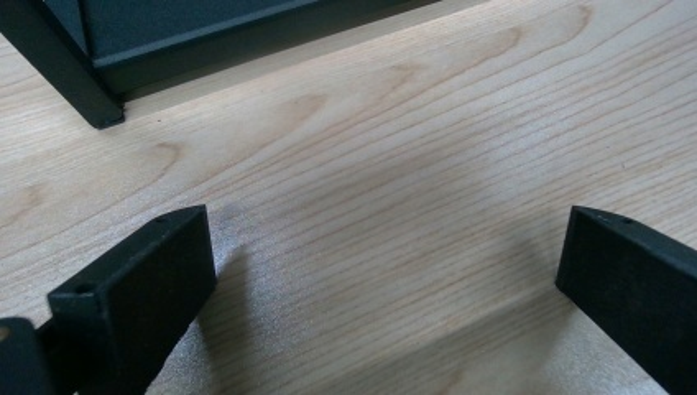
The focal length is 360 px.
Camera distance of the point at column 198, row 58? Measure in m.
0.158
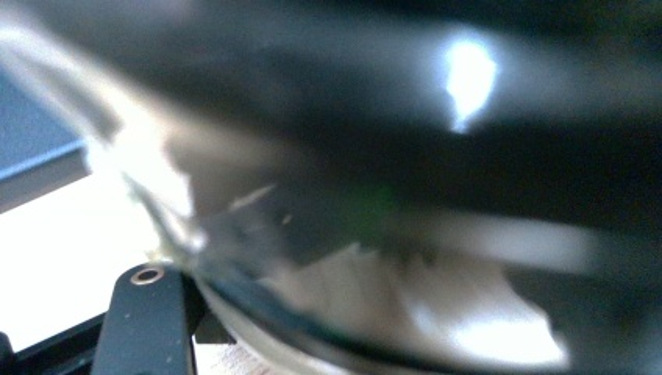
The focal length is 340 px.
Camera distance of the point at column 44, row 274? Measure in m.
0.134
